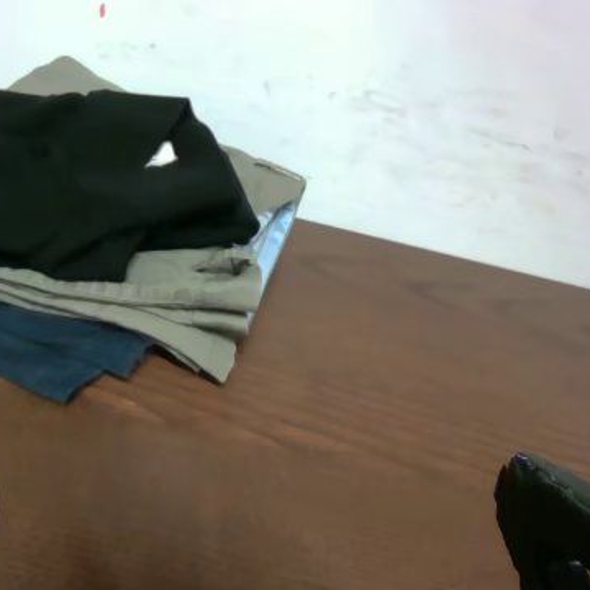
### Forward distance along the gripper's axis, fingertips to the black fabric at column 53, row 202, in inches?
10.0

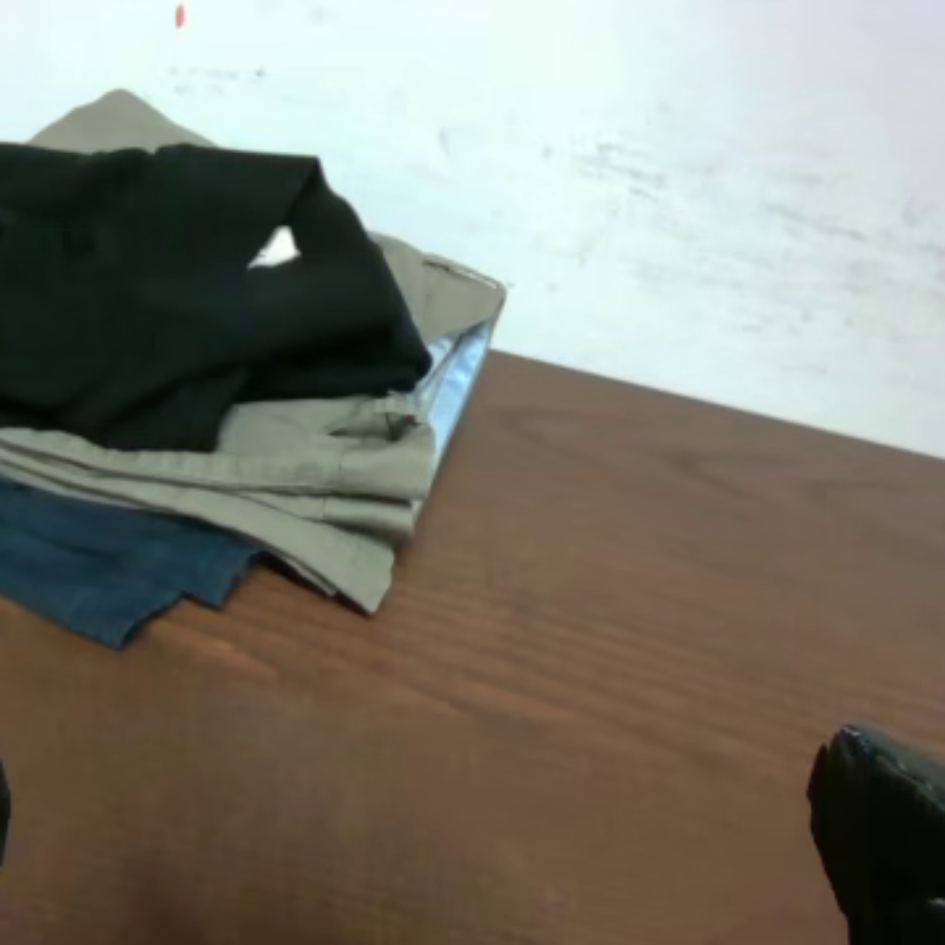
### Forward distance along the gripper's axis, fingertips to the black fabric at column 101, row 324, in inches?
10.0

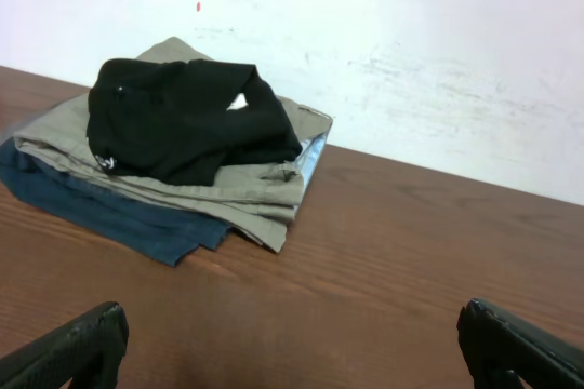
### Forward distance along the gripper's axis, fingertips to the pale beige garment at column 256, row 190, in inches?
9.2

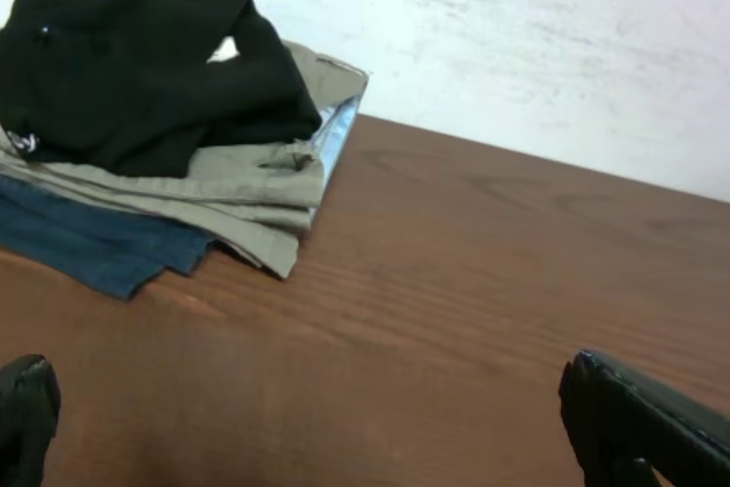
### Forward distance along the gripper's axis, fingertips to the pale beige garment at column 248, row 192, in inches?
9.0

